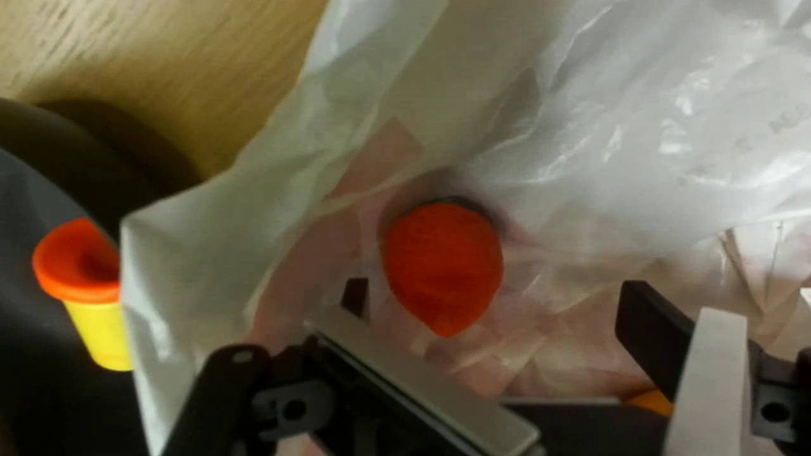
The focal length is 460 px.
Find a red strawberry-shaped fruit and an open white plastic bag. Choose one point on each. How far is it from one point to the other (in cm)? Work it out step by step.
Red strawberry-shaped fruit: pixel (443, 268), depth: about 16.3 cm
Open white plastic bag: pixel (671, 101), depth: about 14.9 cm
Offset in the image plane: about 9.1 cm
Depth offset = 16.3 - 14.9 = 1.4 cm
Straight-line distance = sqrt(offset in the image plane^2 + depth offset^2) = sqrt(9.1^2 + 1.4^2) = 9.2 cm
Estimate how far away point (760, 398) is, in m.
0.088
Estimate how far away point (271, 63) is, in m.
0.167
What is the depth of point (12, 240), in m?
0.219
